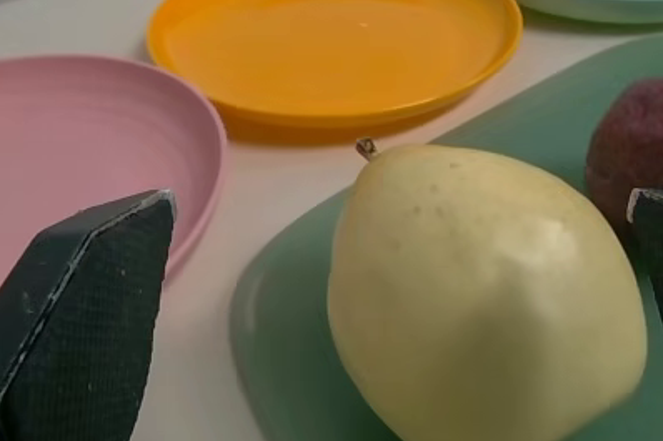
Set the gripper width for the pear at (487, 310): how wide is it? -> About 6.9 cm.
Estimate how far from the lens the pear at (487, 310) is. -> It's roughly 13.5 cm from the lens.
